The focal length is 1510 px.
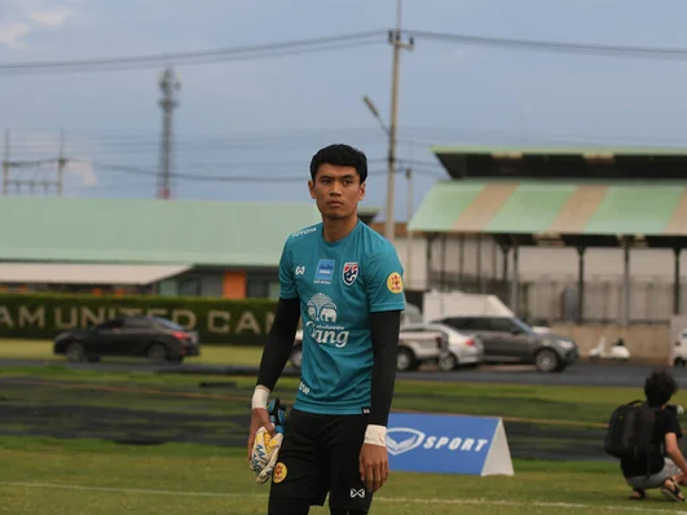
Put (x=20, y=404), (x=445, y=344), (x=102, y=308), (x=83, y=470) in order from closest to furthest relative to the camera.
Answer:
(x=83, y=470) < (x=20, y=404) < (x=445, y=344) < (x=102, y=308)

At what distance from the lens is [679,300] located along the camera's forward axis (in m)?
67.5

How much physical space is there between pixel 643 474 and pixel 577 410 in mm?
15449

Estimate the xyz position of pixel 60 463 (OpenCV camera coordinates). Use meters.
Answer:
(-3.09, 2.25, 16.40)

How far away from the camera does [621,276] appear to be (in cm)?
7510

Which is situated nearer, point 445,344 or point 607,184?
point 445,344

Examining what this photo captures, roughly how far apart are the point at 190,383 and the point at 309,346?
28445 millimetres

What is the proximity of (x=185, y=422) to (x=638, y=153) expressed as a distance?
162 feet

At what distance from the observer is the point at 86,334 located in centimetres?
4785

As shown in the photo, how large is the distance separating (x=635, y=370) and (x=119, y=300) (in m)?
24.5

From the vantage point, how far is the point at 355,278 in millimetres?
6531

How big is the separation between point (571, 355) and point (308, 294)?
4227 cm

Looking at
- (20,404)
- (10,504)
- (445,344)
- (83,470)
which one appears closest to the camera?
(10,504)

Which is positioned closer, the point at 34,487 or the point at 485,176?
the point at 34,487

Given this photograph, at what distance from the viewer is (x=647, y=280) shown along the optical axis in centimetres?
7448

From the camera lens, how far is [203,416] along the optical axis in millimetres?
24837

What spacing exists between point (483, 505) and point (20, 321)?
189 feet

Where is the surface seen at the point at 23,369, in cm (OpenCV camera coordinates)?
(-825, 289, 3882)

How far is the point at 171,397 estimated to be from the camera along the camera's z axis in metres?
29.5

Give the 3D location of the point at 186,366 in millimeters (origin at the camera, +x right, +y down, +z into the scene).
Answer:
(-4589, 3205, 44111)

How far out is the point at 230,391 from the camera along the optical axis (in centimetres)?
3198

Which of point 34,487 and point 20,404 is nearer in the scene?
point 34,487

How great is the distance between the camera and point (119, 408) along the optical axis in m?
26.1
